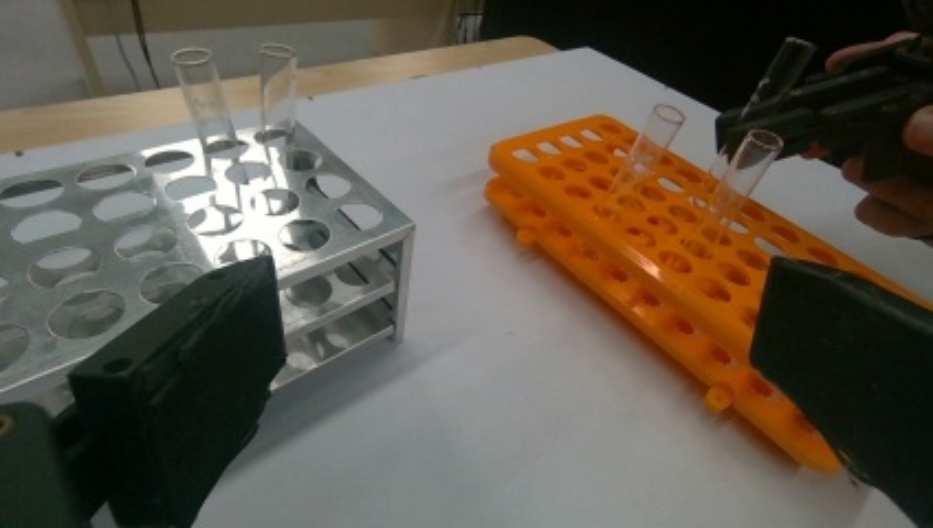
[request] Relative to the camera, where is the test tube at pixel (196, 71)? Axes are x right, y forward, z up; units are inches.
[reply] (-4.1, 7.2, 2.9)
